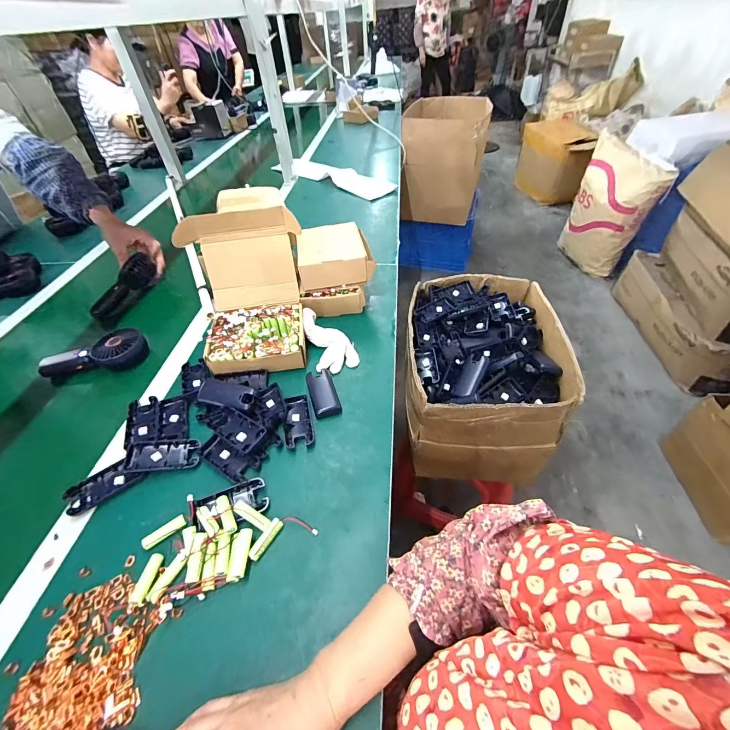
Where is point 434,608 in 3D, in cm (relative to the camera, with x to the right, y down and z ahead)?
(6.9, 24.1, 32.7)

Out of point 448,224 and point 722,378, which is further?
point 448,224

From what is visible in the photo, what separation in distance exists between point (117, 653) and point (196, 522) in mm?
137

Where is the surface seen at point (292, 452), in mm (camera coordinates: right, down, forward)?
(-110, 133, 504)

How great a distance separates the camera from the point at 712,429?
100.1 cm

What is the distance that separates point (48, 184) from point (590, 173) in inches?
83.44

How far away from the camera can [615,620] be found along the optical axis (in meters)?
0.186

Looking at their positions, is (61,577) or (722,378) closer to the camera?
(61,577)

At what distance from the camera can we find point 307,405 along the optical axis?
0.548m

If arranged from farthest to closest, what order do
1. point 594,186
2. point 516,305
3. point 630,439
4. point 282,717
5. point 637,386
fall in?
1. point 594,186
2. point 637,386
3. point 630,439
4. point 516,305
5. point 282,717

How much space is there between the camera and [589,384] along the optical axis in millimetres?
1464

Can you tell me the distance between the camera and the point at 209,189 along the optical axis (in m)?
2.036

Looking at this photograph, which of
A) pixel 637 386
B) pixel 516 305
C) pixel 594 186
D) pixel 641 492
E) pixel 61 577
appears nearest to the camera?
pixel 61 577

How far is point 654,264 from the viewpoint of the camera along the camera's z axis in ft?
4.821

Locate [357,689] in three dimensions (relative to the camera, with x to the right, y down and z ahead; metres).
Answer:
(-0.007, 0.293, 0.300)

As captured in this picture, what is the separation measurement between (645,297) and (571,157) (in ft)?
4.107

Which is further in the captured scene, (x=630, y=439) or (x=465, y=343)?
(x=630, y=439)

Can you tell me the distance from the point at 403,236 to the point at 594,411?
1.303 m

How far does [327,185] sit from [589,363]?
135.6 cm

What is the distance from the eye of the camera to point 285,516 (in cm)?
43.7

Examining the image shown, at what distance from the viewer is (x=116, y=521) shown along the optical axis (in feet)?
1.464

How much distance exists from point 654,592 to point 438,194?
1821 mm

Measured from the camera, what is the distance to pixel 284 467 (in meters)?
0.490
